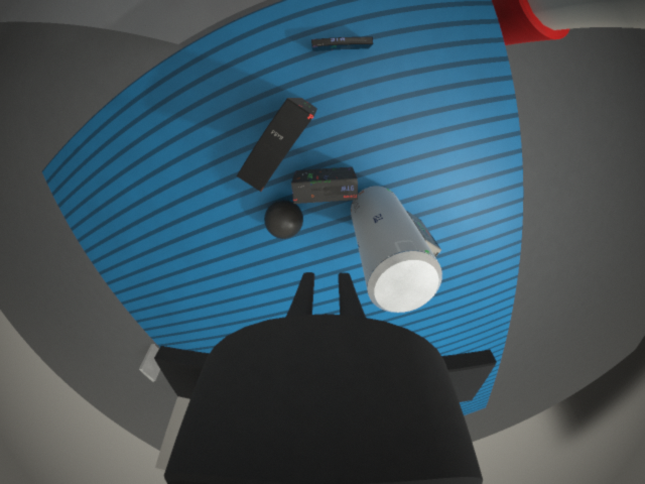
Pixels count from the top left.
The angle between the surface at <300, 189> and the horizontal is 0 degrees.
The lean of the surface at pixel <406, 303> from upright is 90 degrees.
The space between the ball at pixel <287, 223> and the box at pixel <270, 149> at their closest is 4.3 cm.
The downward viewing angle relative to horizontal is 60 degrees.
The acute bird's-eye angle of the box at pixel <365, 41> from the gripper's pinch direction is 5 degrees.
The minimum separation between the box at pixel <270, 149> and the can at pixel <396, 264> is 8.4 cm.
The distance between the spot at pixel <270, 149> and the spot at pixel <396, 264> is 10.2 cm.
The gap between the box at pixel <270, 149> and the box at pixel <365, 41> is 4.7 cm.
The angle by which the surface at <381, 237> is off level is 90 degrees.
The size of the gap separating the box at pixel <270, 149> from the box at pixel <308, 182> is 2.0 cm.
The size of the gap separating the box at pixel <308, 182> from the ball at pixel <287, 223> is 0.9 cm.
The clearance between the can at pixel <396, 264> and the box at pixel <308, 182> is 0.9 cm.
